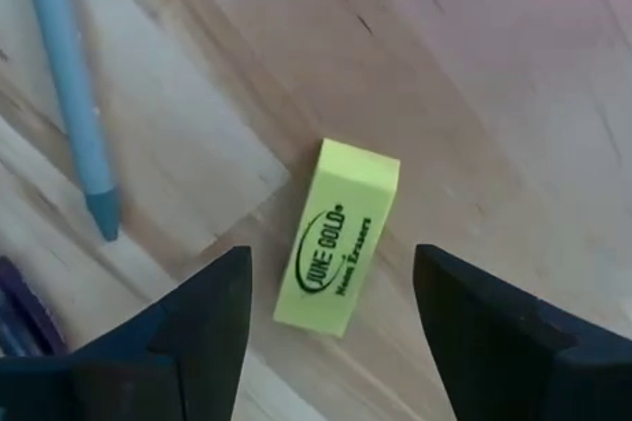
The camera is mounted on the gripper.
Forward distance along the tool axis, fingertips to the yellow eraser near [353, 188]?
5 mm.
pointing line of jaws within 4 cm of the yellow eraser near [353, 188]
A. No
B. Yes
B
